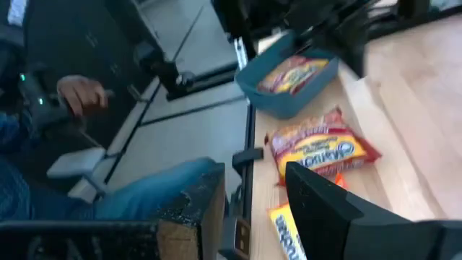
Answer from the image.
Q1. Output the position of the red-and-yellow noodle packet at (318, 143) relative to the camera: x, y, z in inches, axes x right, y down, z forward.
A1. 5.0, 0.7, 13.5

